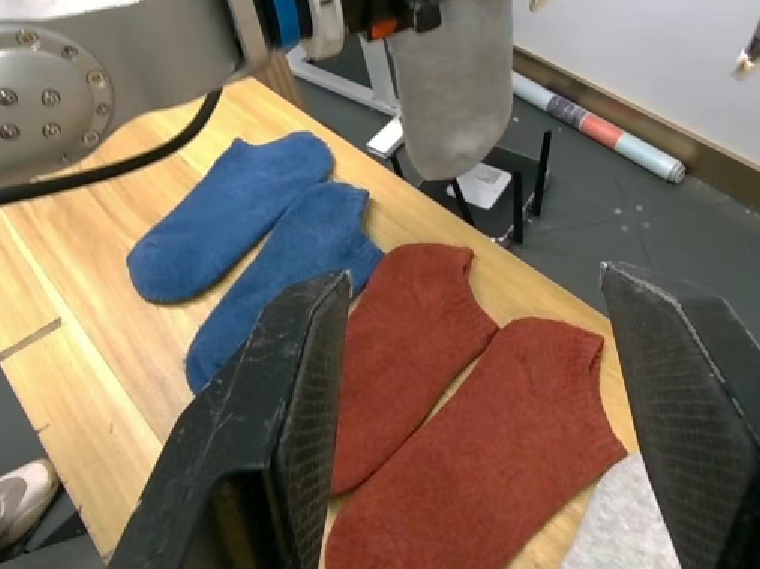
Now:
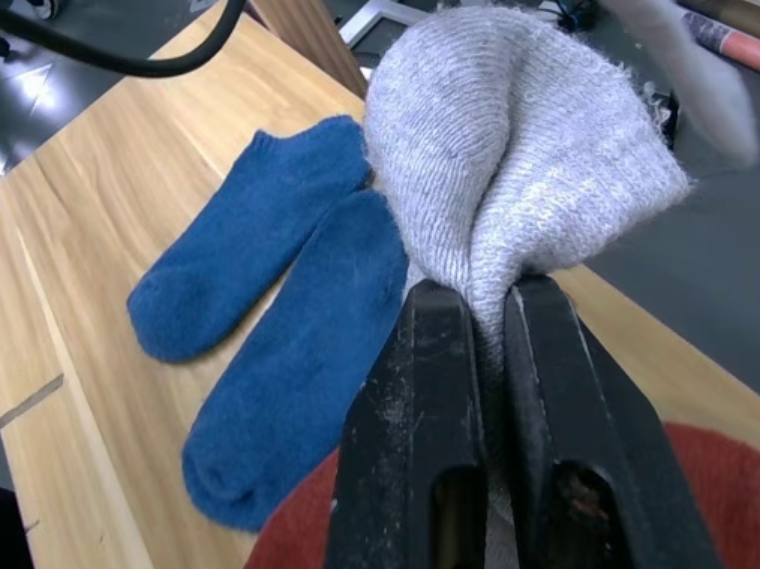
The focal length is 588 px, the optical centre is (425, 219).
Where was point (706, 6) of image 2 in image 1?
[569, 92]
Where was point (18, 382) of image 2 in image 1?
[15, 327]
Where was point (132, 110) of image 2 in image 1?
hidden
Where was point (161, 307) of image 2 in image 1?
[161, 260]
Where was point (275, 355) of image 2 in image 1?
[259, 293]
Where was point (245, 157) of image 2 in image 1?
[224, 158]
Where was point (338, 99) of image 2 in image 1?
[299, 121]
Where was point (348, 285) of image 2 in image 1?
[315, 245]
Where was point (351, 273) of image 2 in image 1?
[317, 238]
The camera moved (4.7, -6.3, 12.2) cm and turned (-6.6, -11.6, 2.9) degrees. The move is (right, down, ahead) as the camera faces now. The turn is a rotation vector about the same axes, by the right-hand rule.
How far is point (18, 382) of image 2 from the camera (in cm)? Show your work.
Match in image 1: (15, 327)
Lens distortion: small
Corrected for the turn = (15, 327) rotated by (6.6, 11.6, -2.9) degrees = (180, 266)
Disparity in x = 180 - 18 = 162 px
Pixels from centre = 180 - 425 = -245 px
Depth = (focal length * move right - pixels from centre * move ahead) / disparity = (588 * 4.7 - (-245) * 12.2) / 162 = (2763.6 - (-2989)) / 162 = 5752.6 / 162 = 35.5 cm
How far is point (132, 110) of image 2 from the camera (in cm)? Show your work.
Match in image 1: hidden, so can't triangulate
Depth: about 47.9 cm
